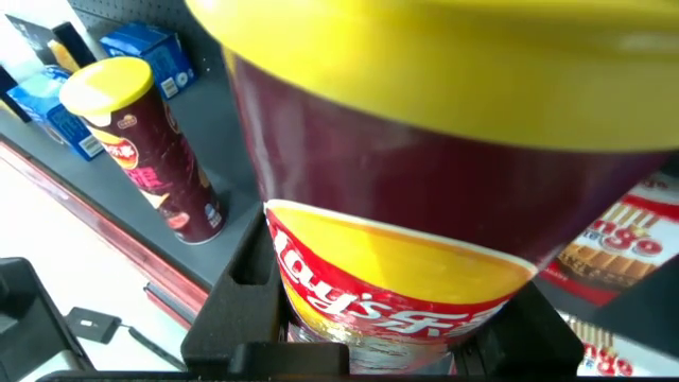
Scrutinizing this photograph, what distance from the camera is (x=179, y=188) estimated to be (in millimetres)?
341

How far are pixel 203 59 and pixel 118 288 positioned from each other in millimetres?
1143

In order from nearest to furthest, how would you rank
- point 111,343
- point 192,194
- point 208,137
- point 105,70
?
point 105,70 → point 192,194 → point 208,137 → point 111,343

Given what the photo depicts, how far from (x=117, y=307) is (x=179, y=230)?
1.225 m

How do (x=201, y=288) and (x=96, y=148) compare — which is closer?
(x=201, y=288)

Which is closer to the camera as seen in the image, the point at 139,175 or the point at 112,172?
the point at 139,175

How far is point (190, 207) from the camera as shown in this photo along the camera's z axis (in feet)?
1.213

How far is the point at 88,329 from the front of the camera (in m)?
1.278

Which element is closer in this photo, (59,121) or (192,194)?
(192,194)

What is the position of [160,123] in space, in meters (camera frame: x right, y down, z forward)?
(-0.149, -0.056, 0.288)

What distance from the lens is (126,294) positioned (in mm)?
1342

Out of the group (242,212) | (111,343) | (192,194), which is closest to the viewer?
(192,194)

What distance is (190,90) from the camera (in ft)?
2.152

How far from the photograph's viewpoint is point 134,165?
0.299 m

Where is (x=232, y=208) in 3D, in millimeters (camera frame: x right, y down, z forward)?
(-145, 24, 474)

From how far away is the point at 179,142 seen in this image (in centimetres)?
31.6

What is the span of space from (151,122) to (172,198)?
94mm

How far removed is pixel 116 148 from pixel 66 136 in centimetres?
31.7

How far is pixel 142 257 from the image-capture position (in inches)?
17.64

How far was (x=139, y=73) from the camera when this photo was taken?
0.883 feet

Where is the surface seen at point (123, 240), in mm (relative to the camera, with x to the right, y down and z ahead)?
(-288, 67, 461)

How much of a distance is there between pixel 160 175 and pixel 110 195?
0.259m
